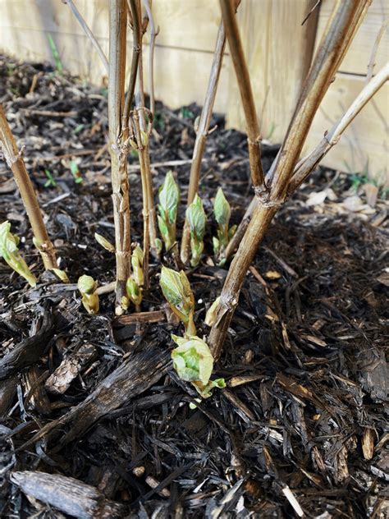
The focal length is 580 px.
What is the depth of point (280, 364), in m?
0.463
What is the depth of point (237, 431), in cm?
41.9
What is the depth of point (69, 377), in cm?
43.9
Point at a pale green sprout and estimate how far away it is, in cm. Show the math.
Location: (168, 209)
Opposite edges: (167, 250), (169, 171)
Size in pixels = sqrt((169 - 167)^2 + (250 - 171)^2) = 79 px
Actual size ≈ 7.1 cm
Distance = focal length * actual size / size in pixels = 580 * 7.1 / 79 = 52.1 cm
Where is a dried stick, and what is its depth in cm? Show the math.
Location: (203, 135)
Opposite edges: (182, 261), (221, 21)
Size in pixels = sqrt((221 - 182)^2 + (261 - 21)^2) = 243 px
Actual size ≈ 20.0 cm
Distance = focal length * actual size / size in pixels = 580 * 20.0 / 243 = 47.7 cm
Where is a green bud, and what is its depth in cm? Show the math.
Location: (179, 296)
Opposite edges: (166, 267), (194, 333)
Size in pixels = sqrt((194 - 166)^2 + (333 - 267)^2) = 72 px
Actual size ≈ 5.3 cm
Distance = focal length * actual size / size in pixels = 580 * 5.3 / 72 = 42.7 cm
